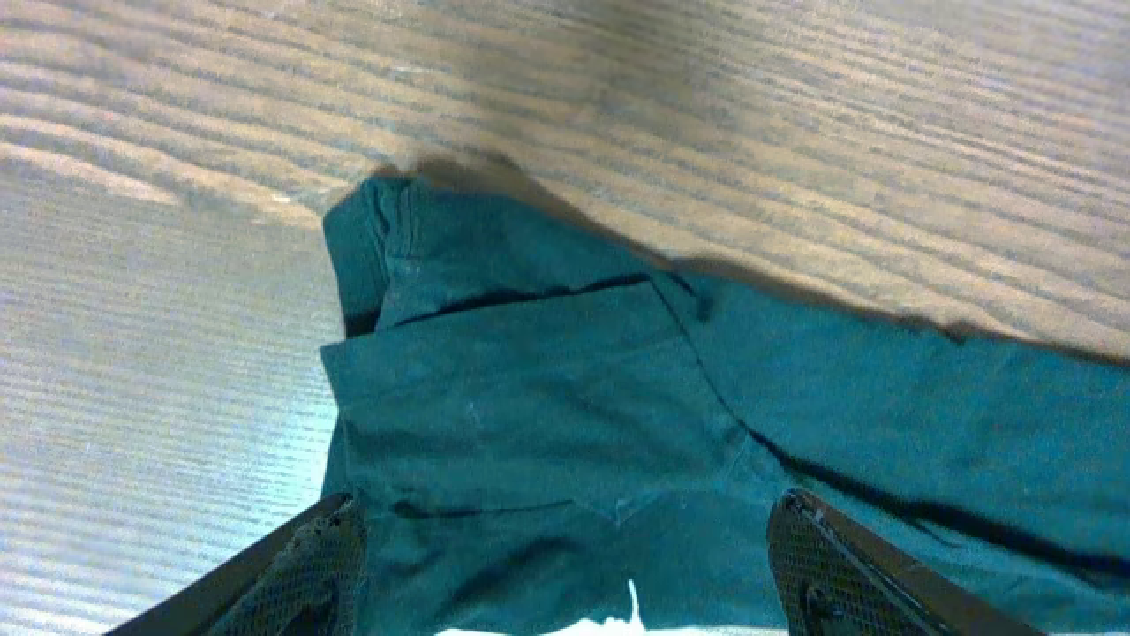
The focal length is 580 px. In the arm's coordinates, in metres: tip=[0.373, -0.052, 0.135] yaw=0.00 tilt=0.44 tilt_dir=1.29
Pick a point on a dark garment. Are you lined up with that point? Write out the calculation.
Dark garment: at (594, 400)
Going straight down, the gripper lands at: (524, 392)
Offset right in the image ≈ 0.028 m
Offset up in the image ≈ -0.003 m
Image right, in the arm's axes = (cos(yaw), sin(yaw)) = (cos(0.00), sin(0.00)) = (1.000, 0.000)
Image up, in the arm's axes = (-sin(yaw), cos(yaw)) = (0.000, 1.000)
Move = offset right × image right + offset up × image up = 0.028 × (1.000, 0.000) + (-0.003) × (0.000, 1.000) = (0.028, -0.003) m
New position = tip + move = (0.373, -0.052) + (0.028, -0.003) = (0.401, -0.055) m
Length of the move = √(0.028² + (-0.003)²) = 0.028 m
Lined up (within 0.02 m)? 0.028 ≥ 0.02, so no
